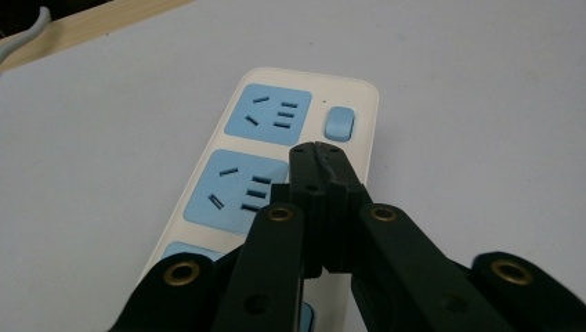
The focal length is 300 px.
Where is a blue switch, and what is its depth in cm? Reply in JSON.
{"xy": [339, 123], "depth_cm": 13.0}
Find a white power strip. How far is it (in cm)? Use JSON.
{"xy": [277, 166], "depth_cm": 12.2}
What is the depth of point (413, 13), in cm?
22.1
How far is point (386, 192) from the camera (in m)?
0.144
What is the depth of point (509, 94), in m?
0.173
